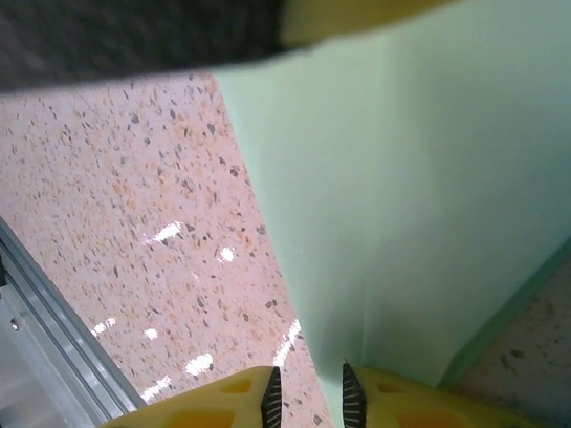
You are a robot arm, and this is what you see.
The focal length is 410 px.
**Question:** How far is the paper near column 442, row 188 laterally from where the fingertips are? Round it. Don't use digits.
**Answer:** right: two centimetres

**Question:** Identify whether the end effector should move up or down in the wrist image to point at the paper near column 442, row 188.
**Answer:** up

